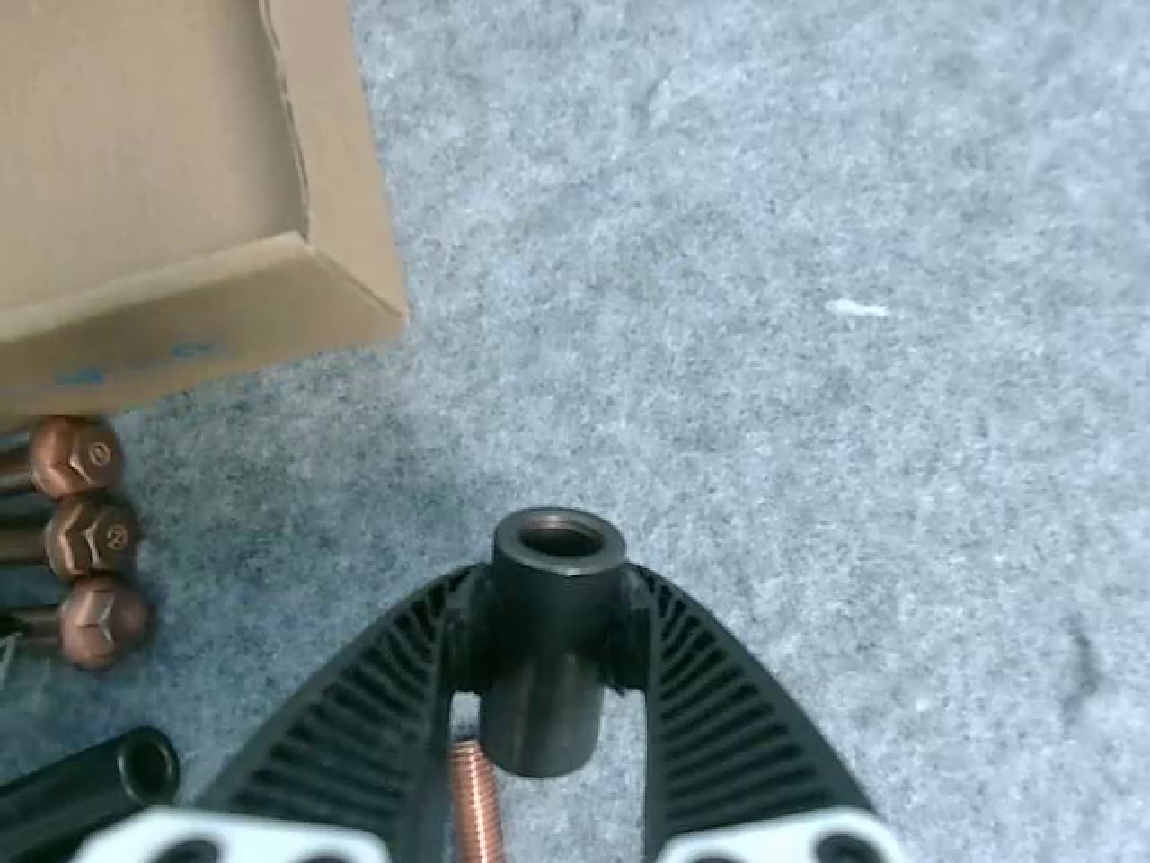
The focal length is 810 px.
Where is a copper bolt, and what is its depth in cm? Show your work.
Pixel: (69, 457)
Edges: (61, 418), (61, 497)
Size in the image = 497 - 418 = 79 px
Actual size ≈ 1.8 cm
Depth = focal length × actual size / size in the image = 810 × 1.8 / 79 = 18.5 cm
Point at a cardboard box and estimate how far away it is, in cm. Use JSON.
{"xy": [198, 232], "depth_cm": 19.1}
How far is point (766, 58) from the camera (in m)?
0.184
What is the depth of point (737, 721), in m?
0.092
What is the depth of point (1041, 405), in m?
0.170
